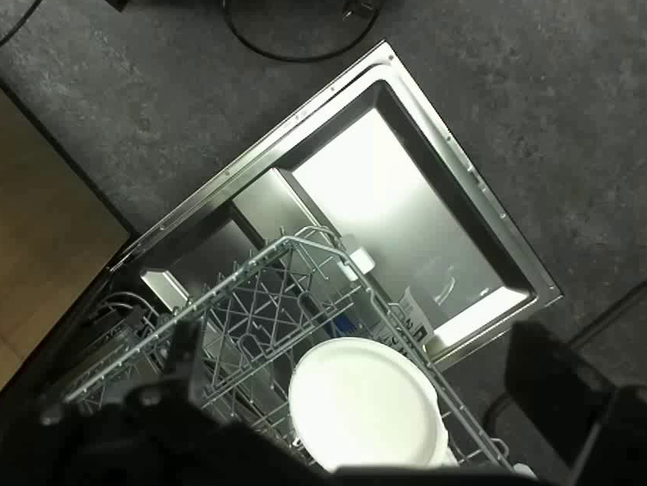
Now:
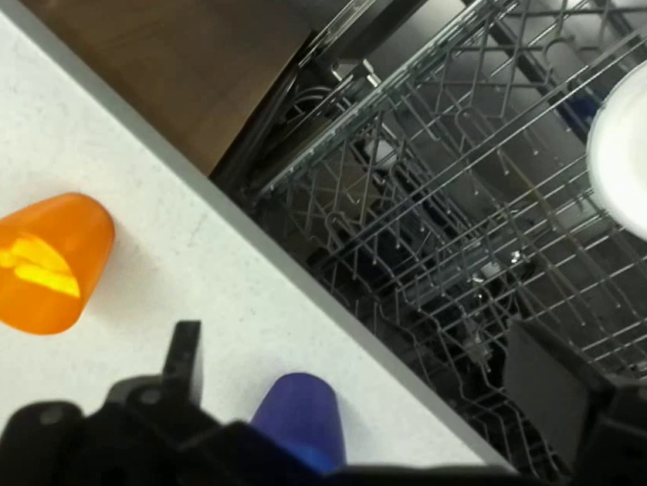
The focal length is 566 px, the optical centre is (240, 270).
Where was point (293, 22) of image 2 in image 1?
[111, 232]
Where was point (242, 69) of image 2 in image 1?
[35, 303]
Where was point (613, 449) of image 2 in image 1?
on the gripper
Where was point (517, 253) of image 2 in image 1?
hidden
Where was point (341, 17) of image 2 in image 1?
[150, 234]
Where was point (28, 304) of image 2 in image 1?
out of view
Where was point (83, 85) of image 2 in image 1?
out of view
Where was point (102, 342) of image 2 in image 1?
out of view
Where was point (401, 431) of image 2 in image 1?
out of view
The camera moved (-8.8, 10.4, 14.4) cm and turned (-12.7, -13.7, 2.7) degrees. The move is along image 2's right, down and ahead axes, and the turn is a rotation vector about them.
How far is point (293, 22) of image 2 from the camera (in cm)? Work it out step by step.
In image 1: (111, 232)
Lens distortion: small
Corrected for the turn = (111, 232) rotated by (12.7, 13.7, -2.7) degrees = (242, 107)
Disparity in y = 107 − 22 = 85 px
Pixels from centre = 107 − 270 = -163 px
Depth = (focal length × move down − pixels from centre × move ahead) ÷ disparity = (566 × 10.4 − (-163) × 14.4) ÷ 85 = (5886.4 − (-2347.2)) ÷ 85 = 8233.6 ÷ 85 = 96.9 cm
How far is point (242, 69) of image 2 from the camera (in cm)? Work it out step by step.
In image 1: (35, 303)
Lens distortion: small
Corrected for the turn = (35, 303) rotated by (12.7, 13.7, -2.7) degrees = (176, 184)
Disparity in y = 184 − 69 = 115 px
Pixels from centre = 184 − 270 = -86 px
Depth = (focal length × move down − pixels from centre × move ahead) ÷ disparity = (566 × 10.4 − (-86) × 14.4) ÷ 115 = (5886.4 − (-1238.4)) ÷ 115 = 7124.8 ÷ 115 = 62.0 cm
